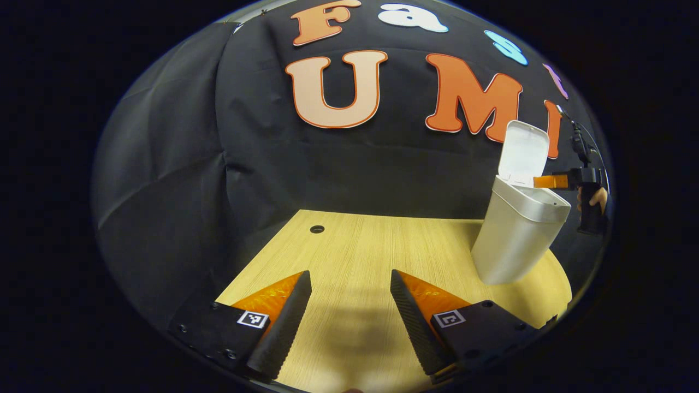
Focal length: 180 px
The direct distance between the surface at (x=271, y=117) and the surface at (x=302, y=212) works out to 406 mm.
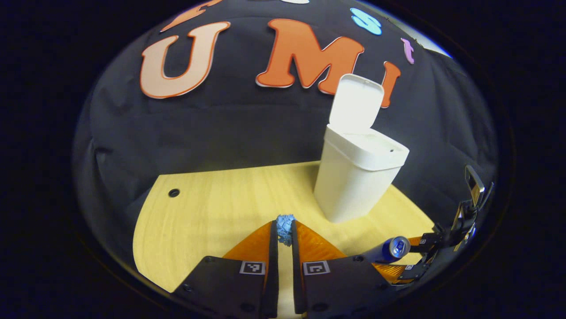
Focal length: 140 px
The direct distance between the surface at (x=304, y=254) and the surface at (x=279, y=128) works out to 449 mm.
